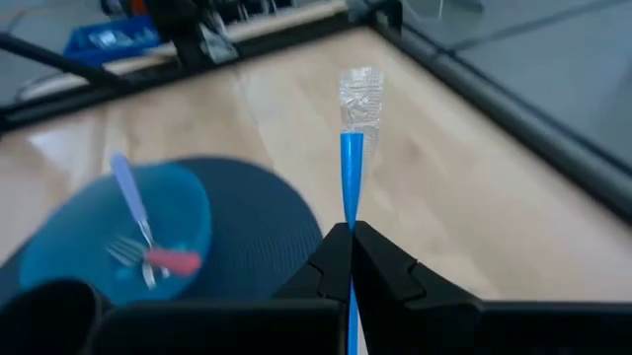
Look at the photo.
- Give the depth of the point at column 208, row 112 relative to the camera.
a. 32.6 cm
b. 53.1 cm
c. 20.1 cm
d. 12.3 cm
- b.
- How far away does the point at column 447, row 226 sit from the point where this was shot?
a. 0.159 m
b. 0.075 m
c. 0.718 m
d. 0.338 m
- d.
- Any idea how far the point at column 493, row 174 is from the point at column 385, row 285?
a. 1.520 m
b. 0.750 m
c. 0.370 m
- c.
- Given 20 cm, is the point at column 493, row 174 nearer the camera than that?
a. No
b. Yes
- a.
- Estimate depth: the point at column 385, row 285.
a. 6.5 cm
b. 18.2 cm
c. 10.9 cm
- a.
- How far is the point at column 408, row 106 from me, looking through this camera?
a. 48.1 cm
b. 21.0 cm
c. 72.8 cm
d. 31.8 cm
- a.
